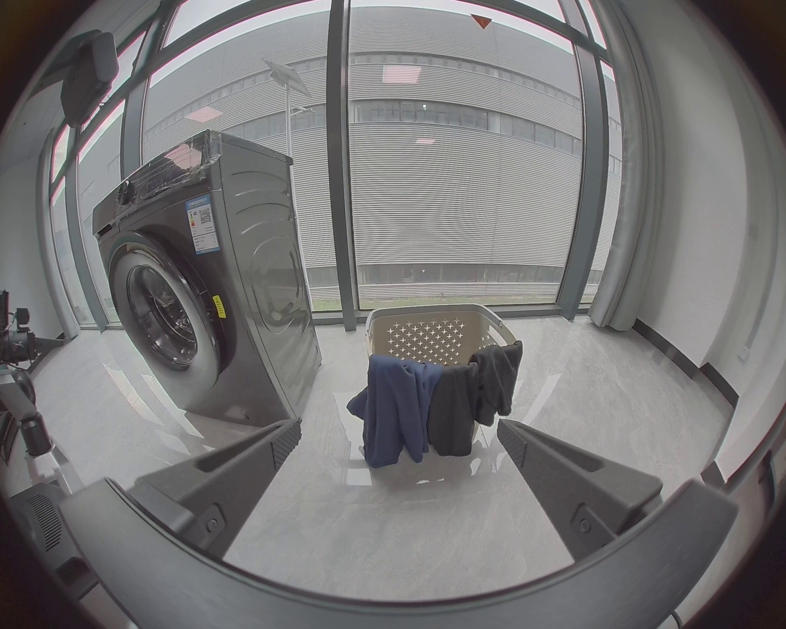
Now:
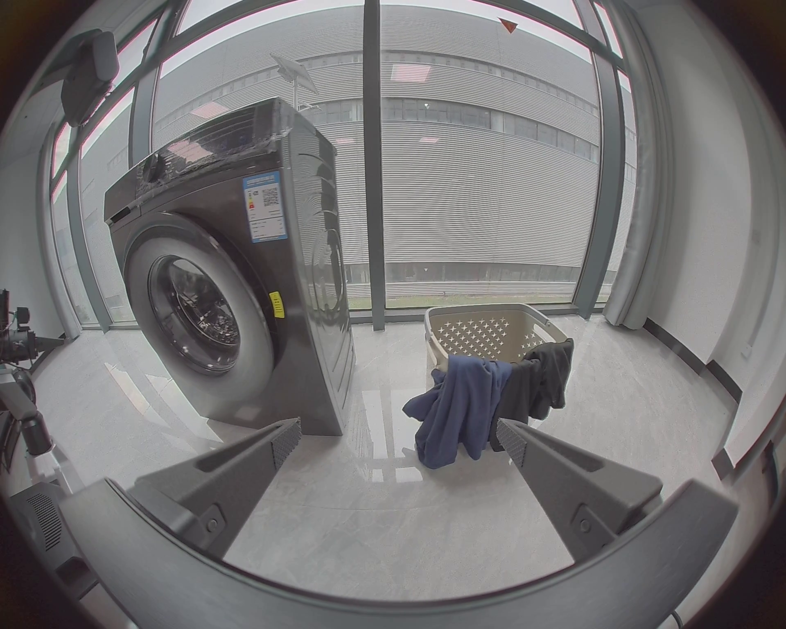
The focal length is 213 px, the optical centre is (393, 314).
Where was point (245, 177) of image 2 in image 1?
[187, 200]
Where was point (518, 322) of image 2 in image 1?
[474, 323]
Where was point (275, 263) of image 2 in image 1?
[216, 271]
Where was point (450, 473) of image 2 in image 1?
[393, 473]
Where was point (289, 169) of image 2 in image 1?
[220, 190]
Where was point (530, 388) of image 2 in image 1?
[467, 392]
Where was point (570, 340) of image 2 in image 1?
[518, 343]
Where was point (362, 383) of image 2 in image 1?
[325, 382]
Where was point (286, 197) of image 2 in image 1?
[217, 215]
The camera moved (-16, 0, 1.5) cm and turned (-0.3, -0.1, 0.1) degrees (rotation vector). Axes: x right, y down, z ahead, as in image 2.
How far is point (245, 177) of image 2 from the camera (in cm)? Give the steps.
Match in image 1: (187, 200)
Lens distortion: too large to triangulate
Depth: about 26.2 cm
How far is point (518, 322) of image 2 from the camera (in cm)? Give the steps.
Match in image 1: (474, 323)
Lens distortion: too large to triangulate
Depth: about 67.1 cm
